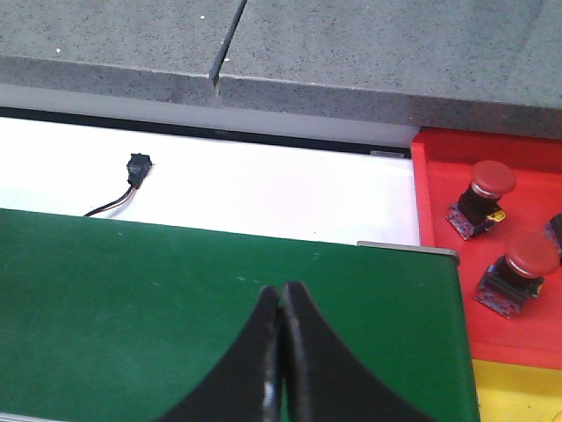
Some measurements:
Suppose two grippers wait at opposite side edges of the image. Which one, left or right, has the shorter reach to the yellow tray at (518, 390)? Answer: right
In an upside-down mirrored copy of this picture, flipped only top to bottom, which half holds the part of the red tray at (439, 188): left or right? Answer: right
